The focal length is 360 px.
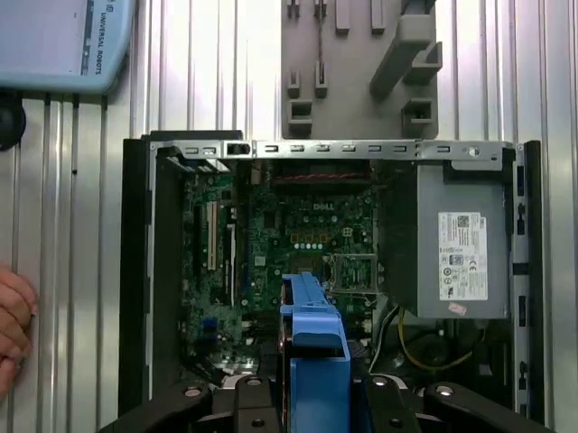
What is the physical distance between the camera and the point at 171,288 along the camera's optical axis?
0.39m

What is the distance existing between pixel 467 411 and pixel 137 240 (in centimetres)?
27.6

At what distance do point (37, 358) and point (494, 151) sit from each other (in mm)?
598

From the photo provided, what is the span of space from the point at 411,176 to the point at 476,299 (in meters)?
0.12

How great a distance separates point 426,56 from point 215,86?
28.8cm

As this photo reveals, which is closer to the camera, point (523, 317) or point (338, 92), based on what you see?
point (523, 317)

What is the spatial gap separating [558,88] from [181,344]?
603 millimetres

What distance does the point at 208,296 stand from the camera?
459mm

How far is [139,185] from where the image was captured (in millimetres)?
307

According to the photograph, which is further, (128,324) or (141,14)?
(141,14)

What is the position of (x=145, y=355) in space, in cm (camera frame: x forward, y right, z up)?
(30.6, -12.2, -11.6)

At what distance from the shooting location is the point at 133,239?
1.003 ft

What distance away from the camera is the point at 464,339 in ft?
1.42

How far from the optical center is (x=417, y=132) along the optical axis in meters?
0.47

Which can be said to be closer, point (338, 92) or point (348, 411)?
point (348, 411)

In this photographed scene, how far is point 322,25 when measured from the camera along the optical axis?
47.8 centimetres

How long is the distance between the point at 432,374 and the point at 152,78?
53.3 cm

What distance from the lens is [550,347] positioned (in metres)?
0.46

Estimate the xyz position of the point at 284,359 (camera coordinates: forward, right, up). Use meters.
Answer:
(0.134, -0.001, -0.052)

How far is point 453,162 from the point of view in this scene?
0.31m

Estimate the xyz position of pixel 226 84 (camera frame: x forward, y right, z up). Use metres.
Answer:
(0.486, -0.083, 0.187)

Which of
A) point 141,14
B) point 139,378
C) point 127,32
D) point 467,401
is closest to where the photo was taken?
point 467,401

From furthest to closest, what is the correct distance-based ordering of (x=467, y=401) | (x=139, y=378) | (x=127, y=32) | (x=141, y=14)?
(x=141, y=14), (x=127, y=32), (x=139, y=378), (x=467, y=401)
